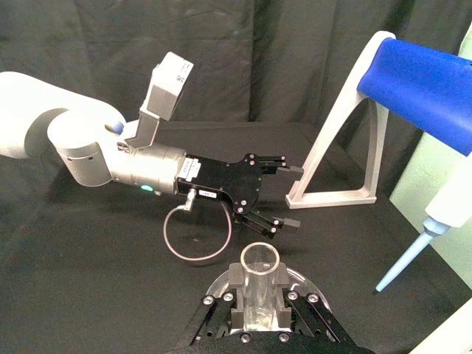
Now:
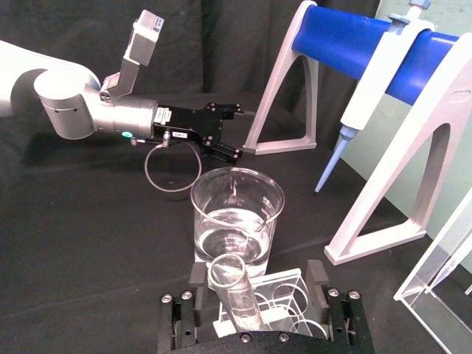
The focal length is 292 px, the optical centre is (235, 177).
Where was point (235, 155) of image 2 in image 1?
[273, 229]
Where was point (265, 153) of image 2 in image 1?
[312, 207]
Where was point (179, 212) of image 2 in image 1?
[200, 284]
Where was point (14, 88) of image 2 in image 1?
[30, 130]
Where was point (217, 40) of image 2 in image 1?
[268, 65]
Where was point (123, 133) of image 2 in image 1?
[142, 187]
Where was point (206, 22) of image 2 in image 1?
[257, 46]
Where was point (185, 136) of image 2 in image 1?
[214, 195]
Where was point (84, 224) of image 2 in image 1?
[89, 289]
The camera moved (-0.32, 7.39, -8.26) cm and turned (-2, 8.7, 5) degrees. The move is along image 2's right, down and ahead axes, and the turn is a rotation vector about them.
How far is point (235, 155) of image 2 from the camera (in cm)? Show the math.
In image 1: (273, 229)
Lens distortion: small
Without the rotation = (273, 229) rotated by (2, -8.7, -5) degrees = (232, 217)
Disparity in y = 217 − 155 = 62 px
Pixels from centre = 217 − 177 = 40 px
Depth = (focal length × move down − pixels from centre × move ahead) / disparity = (292 × 7.39 − 40 × (-8.26)) / 62 = (2157.88 − (-330.4)) / 62 = 2488.28 / 62 = 40.1 cm
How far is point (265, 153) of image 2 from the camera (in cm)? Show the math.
In image 1: (312, 207)
Lens distortion: small
Without the rotation = (312, 207) rotated by (2, -8.7, -5) degrees = (268, 191)
Disparity in y = 191 − 153 = 38 px
Pixels from centre = 191 − 177 = 14 px
Depth = (focal length × move down − pixels from centre × move ahead) / disparity = (292 × 7.39 − 14 × (-8.26)) / 38 = (2157.88 − (-115.64)) / 38 = 2273.52 / 38 = 59.8 cm
